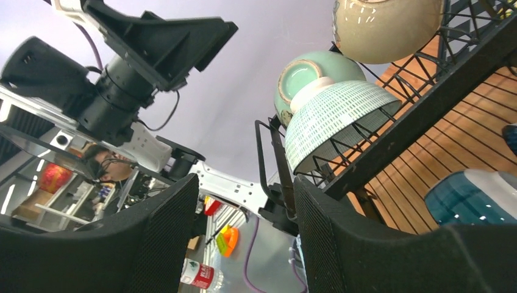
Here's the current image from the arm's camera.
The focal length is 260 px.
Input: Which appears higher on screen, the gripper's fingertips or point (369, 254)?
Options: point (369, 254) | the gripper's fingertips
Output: the gripper's fingertips
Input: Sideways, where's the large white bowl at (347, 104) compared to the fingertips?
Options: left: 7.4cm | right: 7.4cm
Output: right: 7.4cm
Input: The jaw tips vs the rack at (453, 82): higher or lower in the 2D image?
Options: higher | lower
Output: lower
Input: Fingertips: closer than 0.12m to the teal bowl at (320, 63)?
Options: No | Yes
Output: No
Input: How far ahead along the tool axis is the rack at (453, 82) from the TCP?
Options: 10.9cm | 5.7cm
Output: 5.7cm
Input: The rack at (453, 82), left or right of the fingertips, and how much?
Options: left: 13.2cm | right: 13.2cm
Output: right: 13.2cm
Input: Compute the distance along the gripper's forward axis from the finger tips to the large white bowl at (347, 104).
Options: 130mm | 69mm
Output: 69mm
